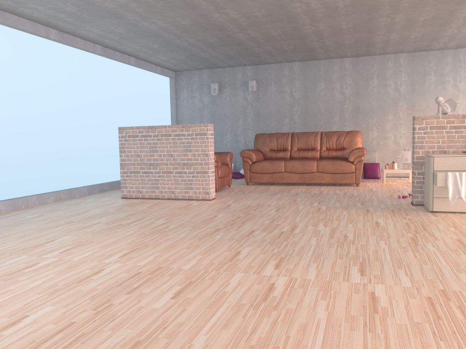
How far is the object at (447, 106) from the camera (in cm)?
466.0
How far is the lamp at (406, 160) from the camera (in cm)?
729.6
